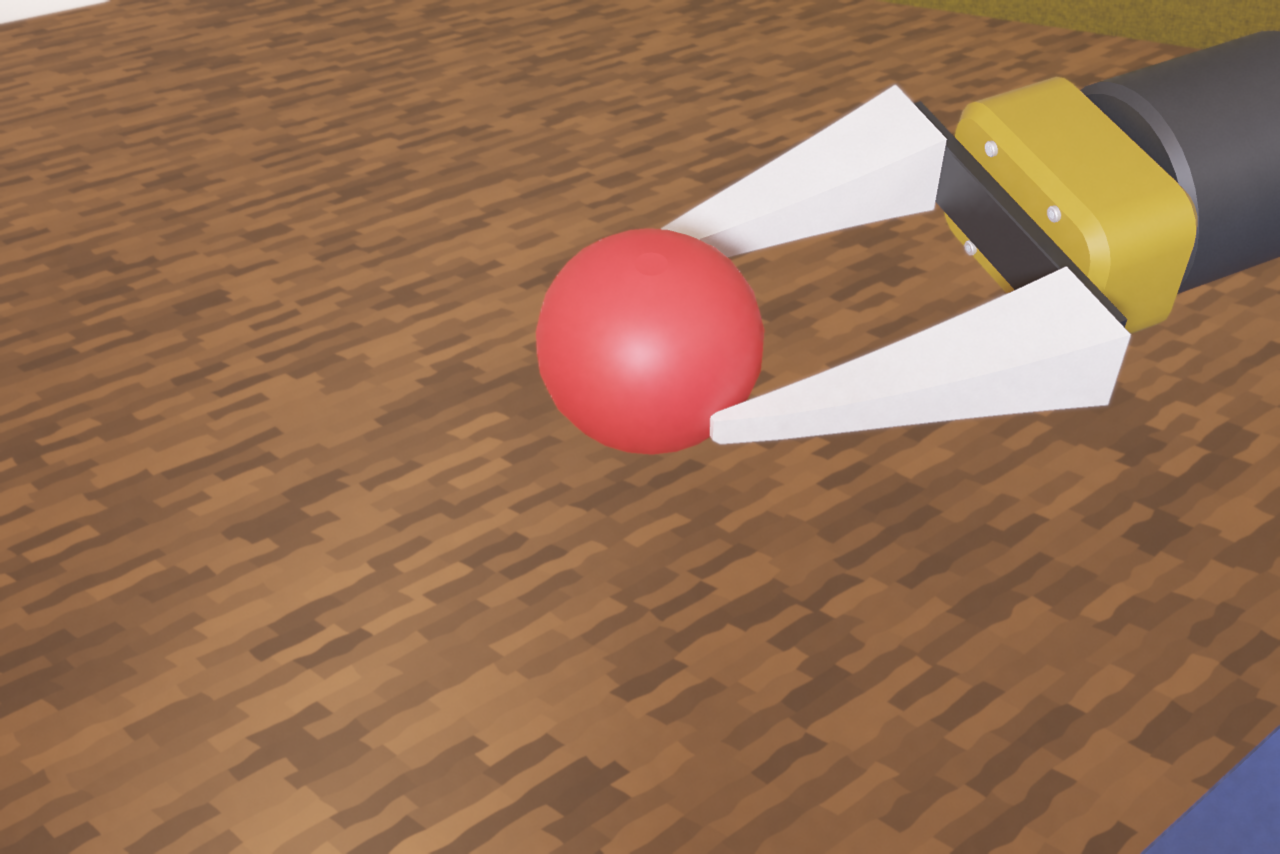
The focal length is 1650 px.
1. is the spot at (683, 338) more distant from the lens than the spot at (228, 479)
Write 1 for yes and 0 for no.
0
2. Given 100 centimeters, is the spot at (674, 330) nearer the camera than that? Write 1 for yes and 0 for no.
1
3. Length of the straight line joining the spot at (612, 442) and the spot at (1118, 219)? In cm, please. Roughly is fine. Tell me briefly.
distance from the spot at (612, 442) to the spot at (1118, 219) is roughly 16 centimeters
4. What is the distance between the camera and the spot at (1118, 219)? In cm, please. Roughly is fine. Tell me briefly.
The spot at (1118, 219) has a depth from the camera of 49 centimeters.
